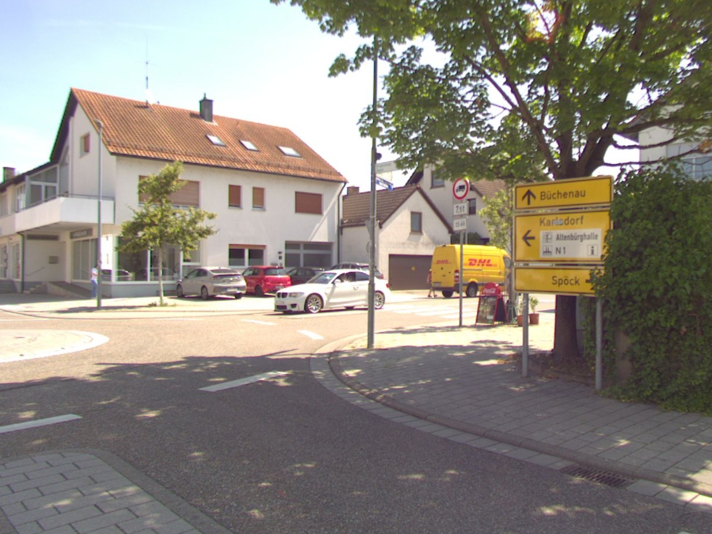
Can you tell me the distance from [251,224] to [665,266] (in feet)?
92.5

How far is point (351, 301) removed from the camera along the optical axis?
1989 centimetres

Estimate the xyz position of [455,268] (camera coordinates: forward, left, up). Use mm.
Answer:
(28315, -4928, -62)

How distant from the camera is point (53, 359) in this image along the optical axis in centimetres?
981

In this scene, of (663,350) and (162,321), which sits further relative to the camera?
(162,321)

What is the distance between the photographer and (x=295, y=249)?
34705 mm

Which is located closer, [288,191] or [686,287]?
[686,287]

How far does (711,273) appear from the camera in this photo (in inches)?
257

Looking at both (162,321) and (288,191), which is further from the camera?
(288,191)

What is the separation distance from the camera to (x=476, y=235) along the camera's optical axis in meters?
39.6

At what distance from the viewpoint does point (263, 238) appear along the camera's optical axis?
33061 mm

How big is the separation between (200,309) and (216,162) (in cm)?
1043

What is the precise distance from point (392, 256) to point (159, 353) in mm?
23932

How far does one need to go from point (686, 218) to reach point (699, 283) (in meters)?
0.75

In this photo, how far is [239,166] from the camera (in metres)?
32.2

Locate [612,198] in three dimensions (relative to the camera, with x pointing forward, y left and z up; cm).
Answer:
(669, -306, 79)

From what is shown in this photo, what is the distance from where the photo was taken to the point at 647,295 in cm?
627

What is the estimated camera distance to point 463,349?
1089 centimetres

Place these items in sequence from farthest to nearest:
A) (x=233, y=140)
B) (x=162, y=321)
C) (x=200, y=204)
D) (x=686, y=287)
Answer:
(x=233, y=140) → (x=200, y=204) → (x=162, y=321) → (x=686, y=287)

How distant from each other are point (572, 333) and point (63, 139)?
3249 cm

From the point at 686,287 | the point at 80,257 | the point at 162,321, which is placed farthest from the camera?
the point at 80,257

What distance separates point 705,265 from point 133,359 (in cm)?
867

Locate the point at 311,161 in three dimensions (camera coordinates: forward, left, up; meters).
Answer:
(37.54, 2.80, 6.58)
